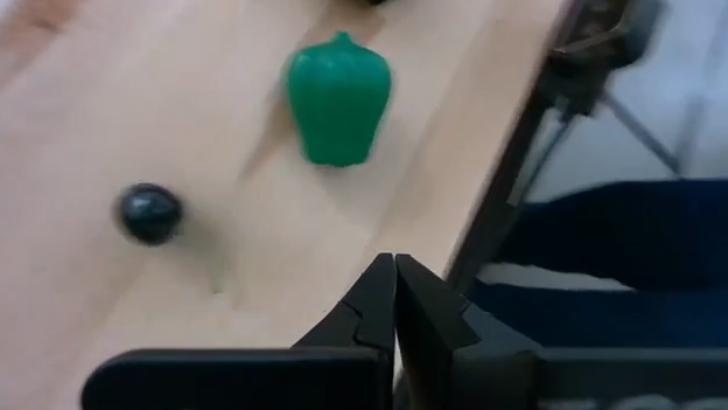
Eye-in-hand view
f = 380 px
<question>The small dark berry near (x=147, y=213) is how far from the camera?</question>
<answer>Approximately 14.4 centimetres</answer>
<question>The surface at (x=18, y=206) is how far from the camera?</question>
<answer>Approximately 14.6 centimetres</answer>
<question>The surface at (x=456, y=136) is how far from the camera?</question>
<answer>Approximately 22.5 centimetres</answer>
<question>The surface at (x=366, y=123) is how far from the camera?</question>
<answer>Approximately 16.1 centimetres</answer>
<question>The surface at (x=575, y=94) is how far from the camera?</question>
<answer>Approximately 22.8 centimetres</answer>
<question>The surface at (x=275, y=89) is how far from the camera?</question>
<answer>Approximately 18.3 centimetres</answer>
